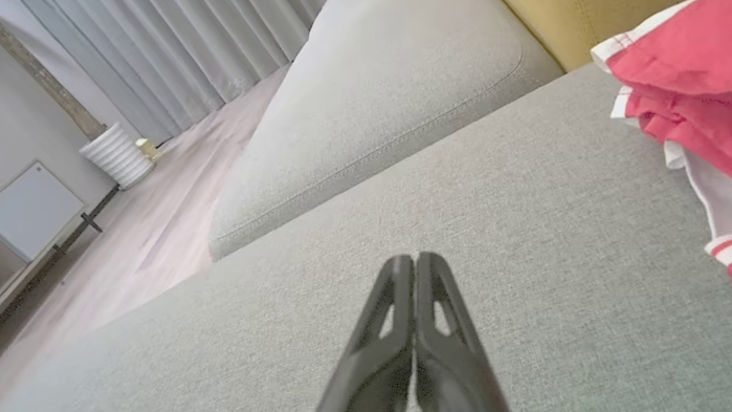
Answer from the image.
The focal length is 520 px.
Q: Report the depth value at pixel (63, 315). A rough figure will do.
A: Looks like 220 cm.
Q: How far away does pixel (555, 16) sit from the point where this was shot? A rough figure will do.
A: Depth: 58 cm.
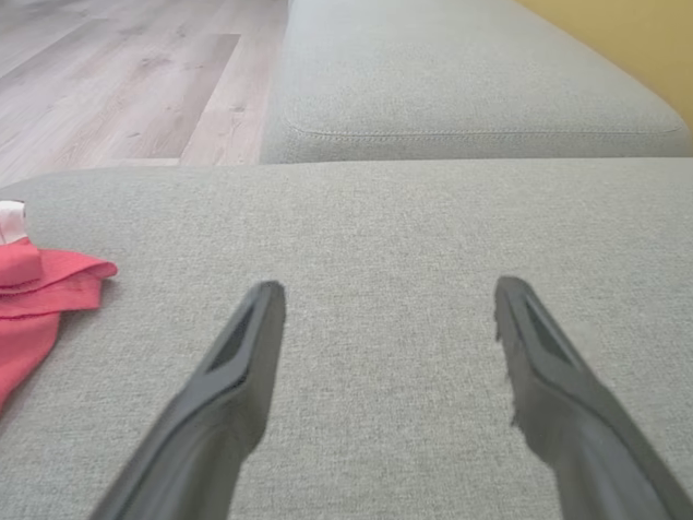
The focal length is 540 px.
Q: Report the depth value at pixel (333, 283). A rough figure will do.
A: Looks like 32 cm.
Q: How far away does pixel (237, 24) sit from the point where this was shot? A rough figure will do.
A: Depth: 247 cm.
